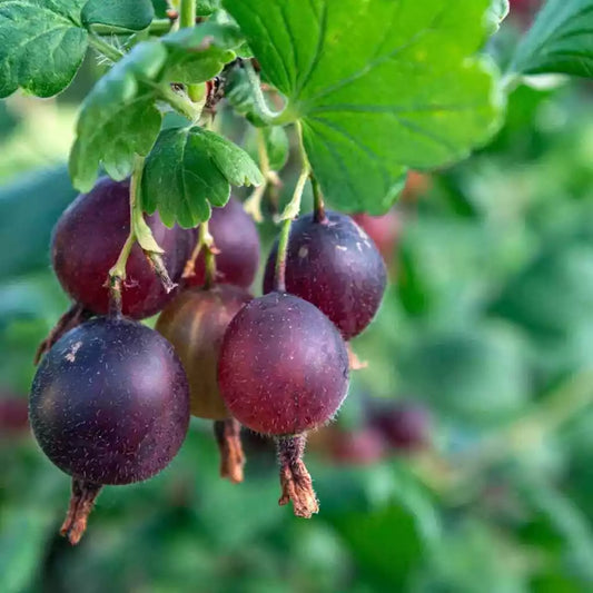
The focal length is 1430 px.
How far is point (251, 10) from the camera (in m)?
0.140
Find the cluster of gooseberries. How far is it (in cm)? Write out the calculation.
Location: (196, 342)
Opposite edges: (29, 412), (383, 272)
Span in the image = √((383 - 29)² + (412 - 272)²) = 381 px
True span ≈ 4.0 cm
Distance from the camera = focal length × true span / span in the image = 1430 × 4.0 / 381 = 15.0 cm
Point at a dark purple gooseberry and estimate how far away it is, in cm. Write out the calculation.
Location: (109, 408)
Opposite edges: (73, 542), (131, 322)
Span in the image = √((131 - 73)² + (542 - 322)²) = 228 px
True span ≈ 2.3 cm
Distance from the camera = focal length × true span / span in the image = 1430 × 2.3 / 228 = 14.4 cm
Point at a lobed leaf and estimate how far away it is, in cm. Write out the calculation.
Location: (118, 118)
Opposite edges: (83, 190), (155, 41)
Span in the image = √((155 - 83)² + (190 - 41)²) = 165 px
True span ≈ 1.6 cm
Distance from the camera = focal length × true span / span in the image = 1430 × 1.6 / 165 = 13.9 cm
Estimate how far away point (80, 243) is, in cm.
15.4
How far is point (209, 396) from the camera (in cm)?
15.9
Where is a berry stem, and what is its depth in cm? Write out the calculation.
Location: (289, 218)
Opposite edges: (276, 289), (298, 122)
Span in the image = √((298 - 276)² + (289 - 122)²) = 168 px
True span ≈ 1.8 cm
Distance from the camera = focal length × true span / span in the image = 1430 × 1.8 / 168 = 15.3 cm
